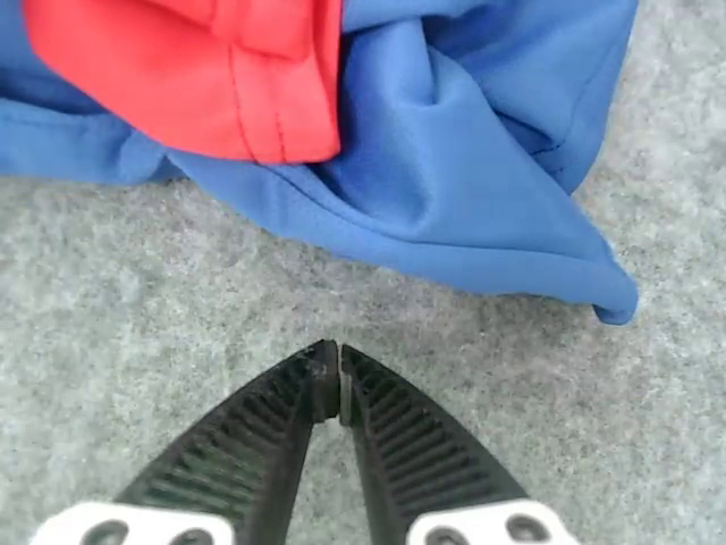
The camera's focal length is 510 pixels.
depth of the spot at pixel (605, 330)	0.154 metres
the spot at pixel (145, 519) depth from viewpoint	0.070 metres
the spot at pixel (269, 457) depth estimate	0.089 metres
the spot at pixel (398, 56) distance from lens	0.100 metres
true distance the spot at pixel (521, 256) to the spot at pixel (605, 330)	0.059 metres
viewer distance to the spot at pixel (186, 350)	0.131 metres
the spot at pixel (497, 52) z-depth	0.120 metres
